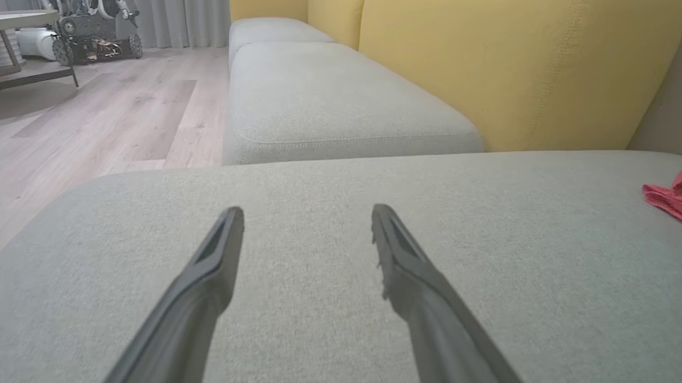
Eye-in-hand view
<question>Which would the camera see as farther away: point (452, 275) or point (264, 332)?</question>
<answer>point (452, 275)</answer>
<question>At what distance from the camera does point (497, 147) appear? Give it in centimeters. A rough figure will do. Leave out the unit.</question>
<answer>78</answer>
<question>Does point (504, 67) sit beyond the 31 centimeters mark from the camera? Reply YES or NO.</question>
<answer>YES</answer>
<question>I'd like the distance from the camera to point (531, 265). Give it in centimeters. A rough figure will do. Leave out the unit.</question>
<answer>31</answer>
<question>From the camera, how far is point (268, 31)? Give it in centimeters. A rough figure will do. Leave out the unit.</question>
<answer>184</answer>
